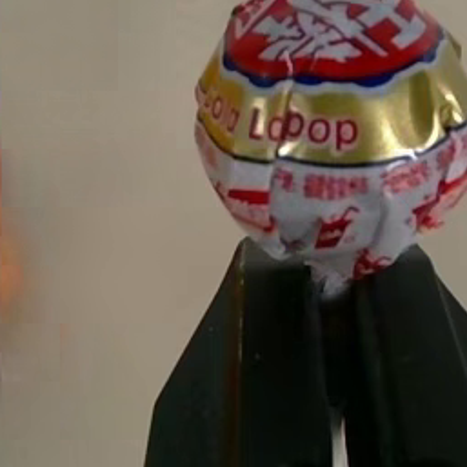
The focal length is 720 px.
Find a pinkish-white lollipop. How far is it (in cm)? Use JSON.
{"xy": [337, 133], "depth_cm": 6.7}
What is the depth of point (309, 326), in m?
0.070
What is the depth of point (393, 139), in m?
0.067
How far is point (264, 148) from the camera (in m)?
0.069
